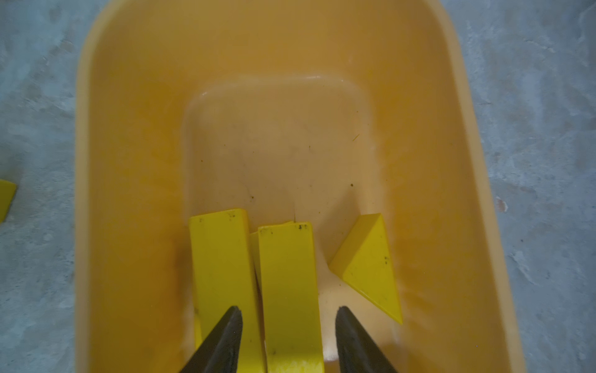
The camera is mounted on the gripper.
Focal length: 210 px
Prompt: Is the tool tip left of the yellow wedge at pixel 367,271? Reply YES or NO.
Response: YES

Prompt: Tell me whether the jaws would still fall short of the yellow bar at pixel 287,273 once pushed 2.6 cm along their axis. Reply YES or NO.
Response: NO

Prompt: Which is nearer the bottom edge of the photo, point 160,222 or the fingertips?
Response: The fingertips are nearer the bottom of the photo than point 160,222.

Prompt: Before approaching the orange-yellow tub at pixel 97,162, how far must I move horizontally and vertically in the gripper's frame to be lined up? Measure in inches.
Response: Go 3.1 in to the left and 2.4 in up.

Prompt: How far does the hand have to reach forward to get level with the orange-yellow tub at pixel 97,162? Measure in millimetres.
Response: 20 mm in the pointing direction.

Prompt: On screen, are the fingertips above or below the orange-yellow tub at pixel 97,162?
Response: In the image, the fingertips are below the orange-yellow tub at pixel 97,162.

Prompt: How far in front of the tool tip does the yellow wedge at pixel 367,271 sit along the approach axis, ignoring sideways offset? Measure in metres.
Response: Looks like 0.022 m.

